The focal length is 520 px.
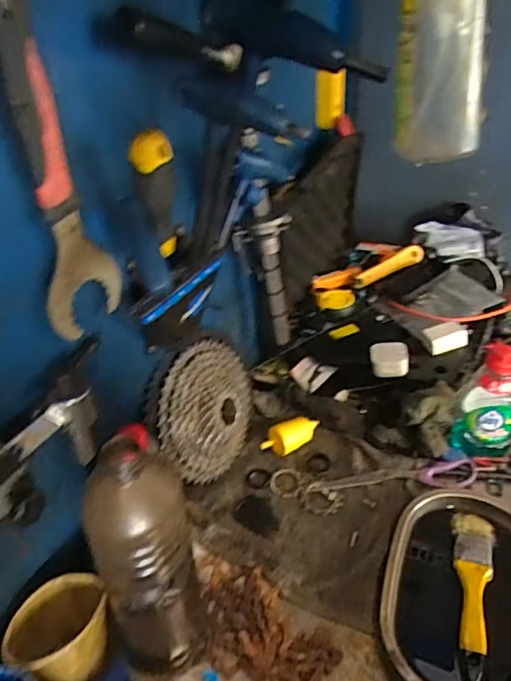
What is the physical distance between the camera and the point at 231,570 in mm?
580

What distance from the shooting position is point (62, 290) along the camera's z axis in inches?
16.41

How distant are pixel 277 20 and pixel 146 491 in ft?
1.211

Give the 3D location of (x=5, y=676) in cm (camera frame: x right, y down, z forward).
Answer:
(-18.9, 25.5, 41.8)

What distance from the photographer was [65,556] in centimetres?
48.1

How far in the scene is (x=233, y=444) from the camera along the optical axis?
0.660m

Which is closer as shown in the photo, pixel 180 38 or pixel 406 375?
pixel 180 38

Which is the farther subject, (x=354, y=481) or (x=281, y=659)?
(x=354, y=481)

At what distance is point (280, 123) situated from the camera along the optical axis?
0.371m

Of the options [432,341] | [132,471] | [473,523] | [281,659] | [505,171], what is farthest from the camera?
[505,171]

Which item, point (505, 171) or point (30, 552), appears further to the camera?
point (505, 171)

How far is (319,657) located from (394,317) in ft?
1.571

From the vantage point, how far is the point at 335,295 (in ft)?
2.708

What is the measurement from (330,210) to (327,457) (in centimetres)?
42.1

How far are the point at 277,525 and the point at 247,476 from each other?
0.088 metres

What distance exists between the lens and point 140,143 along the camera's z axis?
14.66 inches

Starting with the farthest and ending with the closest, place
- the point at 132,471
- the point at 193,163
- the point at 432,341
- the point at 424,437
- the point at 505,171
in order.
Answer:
the point at 505,171 > the point at 432,341 > the point at 424,437 > the point at 193,163 > the point at 132,471

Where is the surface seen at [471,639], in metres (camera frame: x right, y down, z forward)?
(0.202, 0.278, 0.497)

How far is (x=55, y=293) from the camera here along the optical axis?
0.415 metres

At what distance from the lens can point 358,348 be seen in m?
0.780

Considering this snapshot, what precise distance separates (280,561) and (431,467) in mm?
216

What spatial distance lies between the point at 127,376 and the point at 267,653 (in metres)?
0.298

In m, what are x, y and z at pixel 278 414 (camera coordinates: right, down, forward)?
(0.033, 0.104, 0.742)
